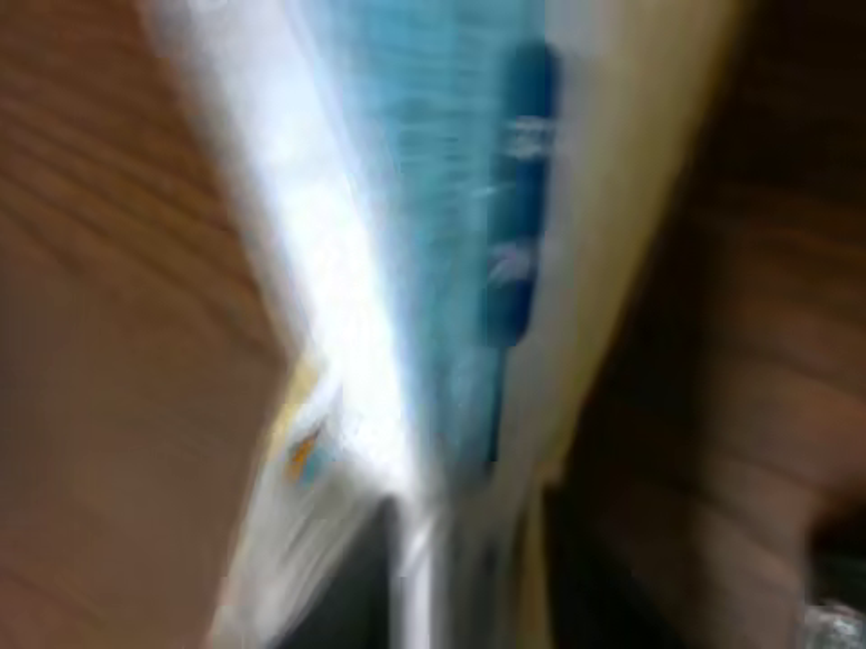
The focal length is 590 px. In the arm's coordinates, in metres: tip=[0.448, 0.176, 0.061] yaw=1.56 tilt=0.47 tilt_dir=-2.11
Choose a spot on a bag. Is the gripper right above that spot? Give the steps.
Bag: at (424, 271)
Going straight down, the gripper lands at: (525, 446)
Error right in the image ≈ -0.021 m
Error up in the image ≈ 0.038 m
Image right, in the arm's axes = (cos(yaw), sin(yaw)) = (cos(1.56), sin(1.56)) = (0.011, 1.000)
Image up, in the arm's axes = (-sin(yaw), cos(yaw)) = (-1.000, 0.011)
Move = error right × image right + error up × image up = -0.021 × (0.011, 1.000) + 0.038 × (-1.000, 0.011) = (-0.038, -0.021) m
Target = tip + move = (0.448, 0.176) + (-0.038, -0.021) = (0.410, 0.155) m
Distance to move = √((-0.038)² + (-0.021)²) = 0.043 m
Lined up (within 0.02 m)? 0.043 ≥ 0.02, so no
